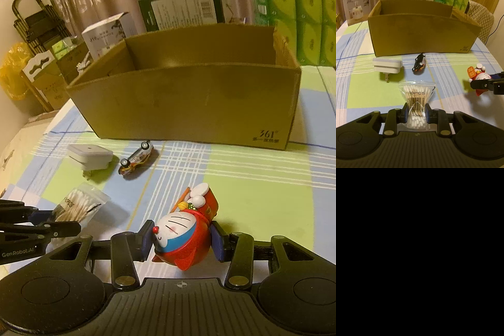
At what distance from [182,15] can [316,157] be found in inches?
16.45

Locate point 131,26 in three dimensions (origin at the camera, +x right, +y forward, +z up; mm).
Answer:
(-123, 478, 442)

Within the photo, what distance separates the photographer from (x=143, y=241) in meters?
0.10

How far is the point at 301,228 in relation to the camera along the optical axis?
0.17 meters

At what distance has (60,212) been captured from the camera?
209mm

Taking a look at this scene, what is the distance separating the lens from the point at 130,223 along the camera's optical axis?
0.24 metres

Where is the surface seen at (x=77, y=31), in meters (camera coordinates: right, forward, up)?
(-0.903, 1.386, 1.336)

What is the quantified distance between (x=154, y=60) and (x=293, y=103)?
335 millimetres

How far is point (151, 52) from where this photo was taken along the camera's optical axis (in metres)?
0.39

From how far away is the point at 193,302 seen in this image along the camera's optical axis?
4.6 cm

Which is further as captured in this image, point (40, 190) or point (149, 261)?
point (40, 190)

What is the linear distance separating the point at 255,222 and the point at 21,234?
238 millimetres

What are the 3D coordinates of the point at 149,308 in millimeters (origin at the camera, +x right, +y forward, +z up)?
(-6, 43, -39)

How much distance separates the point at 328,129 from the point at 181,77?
25.6cm

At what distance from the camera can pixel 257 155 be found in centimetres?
24.7

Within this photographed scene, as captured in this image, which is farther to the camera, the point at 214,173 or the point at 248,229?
the point at 214,173

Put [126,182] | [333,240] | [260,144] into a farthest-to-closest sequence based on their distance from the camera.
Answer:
[126,182], [260,144], [333,240]

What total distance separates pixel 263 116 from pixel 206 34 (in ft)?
0.77

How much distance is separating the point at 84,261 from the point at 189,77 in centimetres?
19.8

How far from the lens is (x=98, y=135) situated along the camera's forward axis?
0.36m

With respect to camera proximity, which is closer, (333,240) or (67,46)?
(333,240)

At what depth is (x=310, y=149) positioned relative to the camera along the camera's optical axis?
22.7cm

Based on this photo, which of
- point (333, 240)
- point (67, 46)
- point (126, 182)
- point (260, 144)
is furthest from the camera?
point (67, 46)
